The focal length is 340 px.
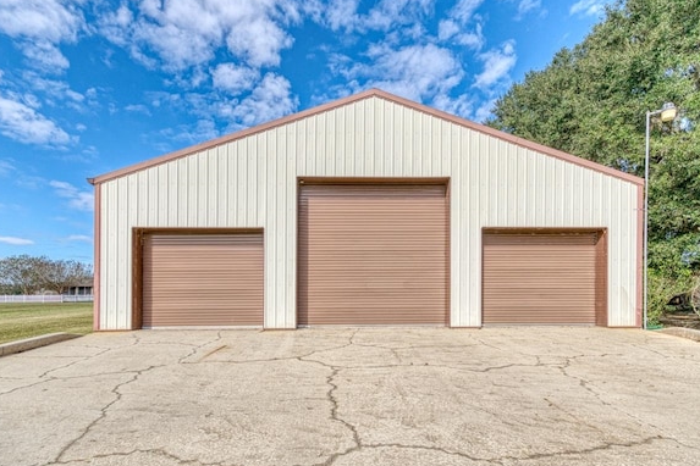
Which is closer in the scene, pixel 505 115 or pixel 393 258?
pixel 393 258

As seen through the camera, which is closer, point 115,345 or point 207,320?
point 115,345

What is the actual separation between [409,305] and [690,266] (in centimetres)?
935

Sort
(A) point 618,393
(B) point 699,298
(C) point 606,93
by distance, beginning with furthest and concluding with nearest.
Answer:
(C) point 606,93, (B) point 699,298, (A) point 618,393

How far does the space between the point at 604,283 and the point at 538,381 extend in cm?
543

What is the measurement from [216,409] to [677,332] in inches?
358

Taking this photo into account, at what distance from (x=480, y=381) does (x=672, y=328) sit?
622cm

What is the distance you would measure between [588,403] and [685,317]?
1037 centimetres

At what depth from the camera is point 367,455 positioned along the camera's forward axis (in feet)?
8.35

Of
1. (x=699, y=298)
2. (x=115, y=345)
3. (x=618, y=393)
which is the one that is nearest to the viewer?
(x=618, y=393)

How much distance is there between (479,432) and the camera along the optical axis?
114 inches

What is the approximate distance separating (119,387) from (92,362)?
5.39 ft

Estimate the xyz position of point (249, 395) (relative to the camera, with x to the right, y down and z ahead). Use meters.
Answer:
(-1.10, 1.80, 3.79)

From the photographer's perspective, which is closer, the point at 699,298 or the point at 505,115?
the point at 699,298

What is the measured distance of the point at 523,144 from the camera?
825cm

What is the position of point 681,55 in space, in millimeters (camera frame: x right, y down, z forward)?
(10932, -5874, 11184)

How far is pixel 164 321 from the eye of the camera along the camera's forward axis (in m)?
8.12

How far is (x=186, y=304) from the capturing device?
8.19 m

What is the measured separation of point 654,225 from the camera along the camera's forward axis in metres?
10.9

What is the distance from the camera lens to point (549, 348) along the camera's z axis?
6053 millimetres

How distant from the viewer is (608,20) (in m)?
13.7

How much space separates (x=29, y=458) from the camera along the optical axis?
2.58 m

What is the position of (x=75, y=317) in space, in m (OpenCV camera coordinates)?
(-10.10, 3.11, 12.73)
